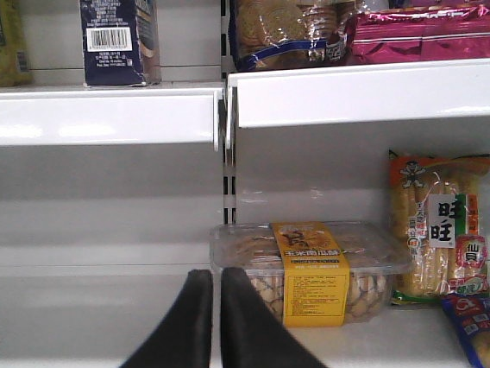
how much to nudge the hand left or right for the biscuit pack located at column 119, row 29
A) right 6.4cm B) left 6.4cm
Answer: B
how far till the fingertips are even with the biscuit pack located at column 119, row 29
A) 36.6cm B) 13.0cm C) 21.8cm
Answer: C
